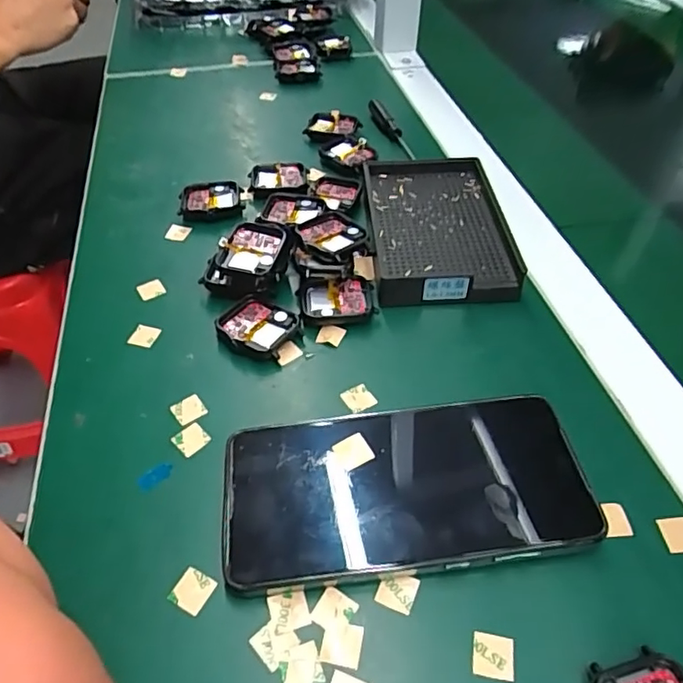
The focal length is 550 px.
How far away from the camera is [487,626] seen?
8.74 inches

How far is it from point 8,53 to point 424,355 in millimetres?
580

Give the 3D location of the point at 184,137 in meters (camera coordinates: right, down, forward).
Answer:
(-0.145, -0.189, 0.510)

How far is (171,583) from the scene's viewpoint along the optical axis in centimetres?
23.6

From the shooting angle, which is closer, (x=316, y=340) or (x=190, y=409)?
(x=190, y=409)

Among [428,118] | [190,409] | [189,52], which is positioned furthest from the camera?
[189,52]

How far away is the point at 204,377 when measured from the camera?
31.4cm

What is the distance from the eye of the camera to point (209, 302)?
0.360 metres

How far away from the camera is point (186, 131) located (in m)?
0.517

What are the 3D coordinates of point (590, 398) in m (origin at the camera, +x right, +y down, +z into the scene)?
(0.133, 0.030, 0.293)

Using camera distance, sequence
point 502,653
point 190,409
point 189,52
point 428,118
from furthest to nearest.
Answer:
point 189,52 > point 428,118 > point 190,409 > point 502,653

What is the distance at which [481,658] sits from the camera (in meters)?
0.215

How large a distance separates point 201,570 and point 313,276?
0.604 feet

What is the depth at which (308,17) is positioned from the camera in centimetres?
66.8

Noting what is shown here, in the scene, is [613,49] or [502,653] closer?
[502,653]

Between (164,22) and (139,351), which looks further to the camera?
(164,22)

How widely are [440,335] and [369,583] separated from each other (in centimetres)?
15.8

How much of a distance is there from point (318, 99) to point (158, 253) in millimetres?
260

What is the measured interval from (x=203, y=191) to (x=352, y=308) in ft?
0.560

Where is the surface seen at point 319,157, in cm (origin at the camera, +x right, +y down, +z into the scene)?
(-1.9, -15.6, 46.7)

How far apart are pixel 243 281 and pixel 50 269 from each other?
0.640 metres

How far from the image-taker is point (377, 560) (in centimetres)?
23.2

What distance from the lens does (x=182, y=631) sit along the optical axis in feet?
0.729
